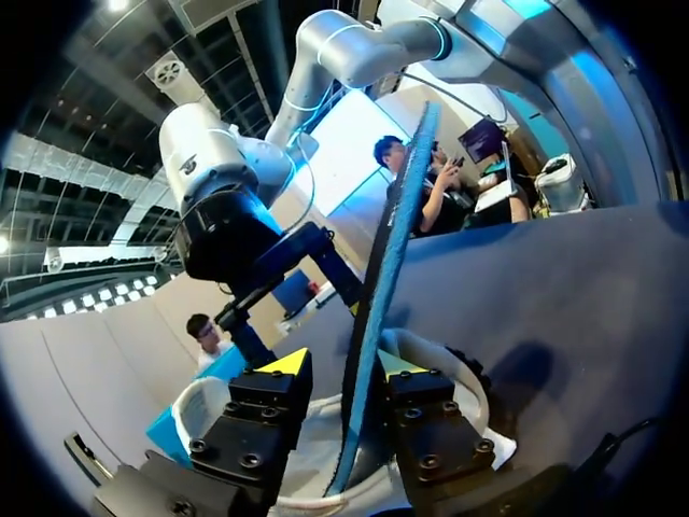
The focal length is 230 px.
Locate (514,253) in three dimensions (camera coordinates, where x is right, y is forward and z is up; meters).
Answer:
(0.257, 0.271, 0.015)

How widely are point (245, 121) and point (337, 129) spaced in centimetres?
404.4

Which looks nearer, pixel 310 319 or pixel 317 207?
pixel 310 319

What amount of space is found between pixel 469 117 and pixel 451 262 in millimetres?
2756

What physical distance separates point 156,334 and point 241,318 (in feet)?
7.941

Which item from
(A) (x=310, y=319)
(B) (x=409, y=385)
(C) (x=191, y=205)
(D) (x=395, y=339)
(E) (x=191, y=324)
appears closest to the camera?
(B) (x=409, y=385)

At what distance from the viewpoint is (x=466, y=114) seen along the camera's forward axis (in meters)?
2.054

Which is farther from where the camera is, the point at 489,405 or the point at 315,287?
the point at 315,287

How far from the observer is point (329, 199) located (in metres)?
2.026

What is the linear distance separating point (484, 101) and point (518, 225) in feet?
8.452

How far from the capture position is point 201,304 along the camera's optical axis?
2291 mm

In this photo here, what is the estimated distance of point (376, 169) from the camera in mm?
1717

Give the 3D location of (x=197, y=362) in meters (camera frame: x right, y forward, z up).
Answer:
(-1.531, 1.880, -1.041)

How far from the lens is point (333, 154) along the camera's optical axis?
1.781 m

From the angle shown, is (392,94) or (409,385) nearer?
(409,385)

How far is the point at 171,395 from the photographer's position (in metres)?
1.353

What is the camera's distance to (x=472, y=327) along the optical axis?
0.231m

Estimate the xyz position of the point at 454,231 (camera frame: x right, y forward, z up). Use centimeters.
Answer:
(63.3, 116.9, 18.4)

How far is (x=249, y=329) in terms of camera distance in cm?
19.2

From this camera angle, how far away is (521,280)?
0.218 m

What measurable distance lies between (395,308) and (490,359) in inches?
10.85

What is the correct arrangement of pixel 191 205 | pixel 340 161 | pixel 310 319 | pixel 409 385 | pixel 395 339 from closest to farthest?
pixel 409 385 < pixel 395 339 < pixel 191 205 < pixel 310 319 < pixel 340 161

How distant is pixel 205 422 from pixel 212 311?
2727mm
